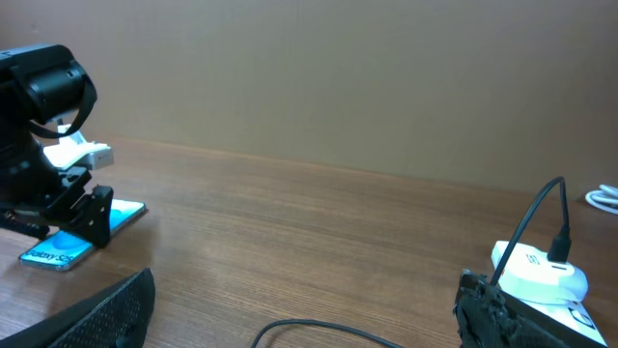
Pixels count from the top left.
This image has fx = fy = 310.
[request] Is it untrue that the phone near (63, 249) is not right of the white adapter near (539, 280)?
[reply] no
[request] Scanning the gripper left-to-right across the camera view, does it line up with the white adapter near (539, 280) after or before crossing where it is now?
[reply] after
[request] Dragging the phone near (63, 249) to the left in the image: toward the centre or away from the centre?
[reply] away from the centre
